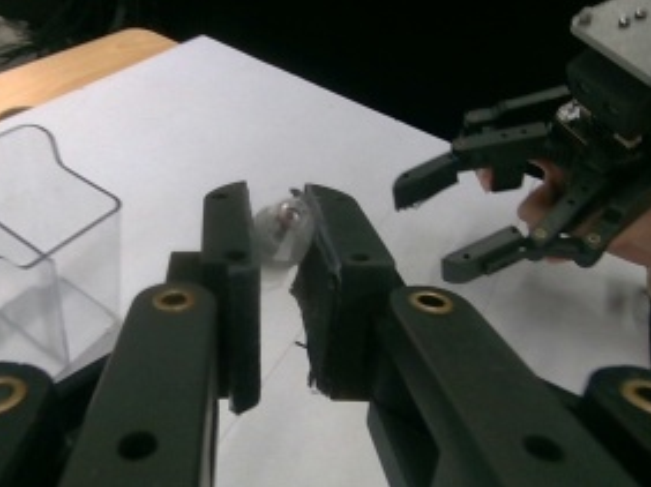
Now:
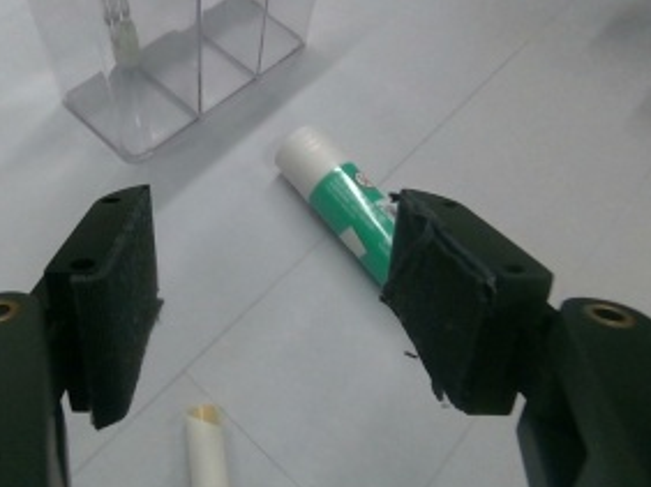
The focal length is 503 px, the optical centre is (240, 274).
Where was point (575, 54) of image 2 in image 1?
hidden
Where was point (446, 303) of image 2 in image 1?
on the gripper
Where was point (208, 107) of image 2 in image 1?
hidden
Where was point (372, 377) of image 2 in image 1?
out of view
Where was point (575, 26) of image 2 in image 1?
hidden
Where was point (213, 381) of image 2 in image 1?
out of view
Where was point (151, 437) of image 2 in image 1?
out of view
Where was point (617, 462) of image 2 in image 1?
on the gripper
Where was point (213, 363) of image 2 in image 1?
out of view
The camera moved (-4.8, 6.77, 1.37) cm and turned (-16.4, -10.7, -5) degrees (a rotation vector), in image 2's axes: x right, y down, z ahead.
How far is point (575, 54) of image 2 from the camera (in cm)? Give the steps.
Match in image 1: hidden, so can't triangulate
Depth by eye ~ 28.7 cm
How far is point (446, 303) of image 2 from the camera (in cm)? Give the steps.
Match in image 1: it moves with the camera, so can't triangulate
Depth by eye ~ 9.2 cm
